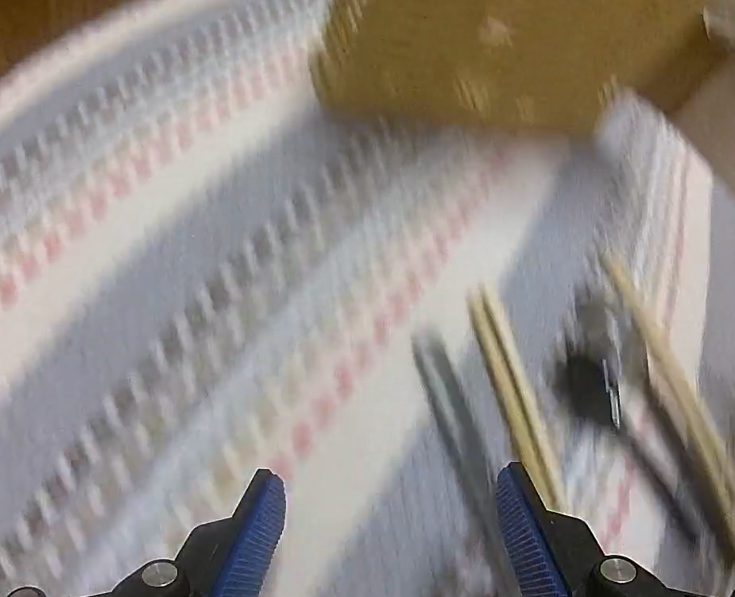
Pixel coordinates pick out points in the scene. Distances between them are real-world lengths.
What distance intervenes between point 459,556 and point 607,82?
0.261 metres

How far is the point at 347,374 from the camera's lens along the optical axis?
0.564 ft

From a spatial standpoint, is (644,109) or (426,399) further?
(644,109)

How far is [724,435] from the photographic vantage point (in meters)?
0.210

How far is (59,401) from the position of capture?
13.9 centimetres

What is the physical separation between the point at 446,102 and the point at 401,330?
0.131 metres

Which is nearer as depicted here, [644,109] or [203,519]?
[203,519]

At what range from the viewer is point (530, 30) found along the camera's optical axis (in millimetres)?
202

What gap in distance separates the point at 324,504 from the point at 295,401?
0.118 feet

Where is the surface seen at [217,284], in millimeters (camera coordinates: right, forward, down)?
(-56, 176, -6)

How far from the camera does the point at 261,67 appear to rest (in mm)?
246

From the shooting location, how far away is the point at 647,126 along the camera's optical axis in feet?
1.144

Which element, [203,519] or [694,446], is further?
[694,446]

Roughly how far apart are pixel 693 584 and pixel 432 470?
0.149 m

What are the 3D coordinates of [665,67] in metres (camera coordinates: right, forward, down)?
(0.616, 0.815, -0.516)

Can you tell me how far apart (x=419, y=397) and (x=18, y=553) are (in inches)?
6.01

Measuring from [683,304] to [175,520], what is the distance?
0.283 m

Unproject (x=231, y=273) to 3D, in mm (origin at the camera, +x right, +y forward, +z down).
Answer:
(-51, 180, -10)

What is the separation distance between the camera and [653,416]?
0.200 m

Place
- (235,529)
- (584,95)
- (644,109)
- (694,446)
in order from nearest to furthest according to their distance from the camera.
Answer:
1. (235,529)
2. (694,446)
3. (584,95)
4. (644,109)

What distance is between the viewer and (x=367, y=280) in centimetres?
19.4

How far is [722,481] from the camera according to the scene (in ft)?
0.633

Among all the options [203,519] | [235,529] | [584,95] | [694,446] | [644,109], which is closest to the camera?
[235,529]
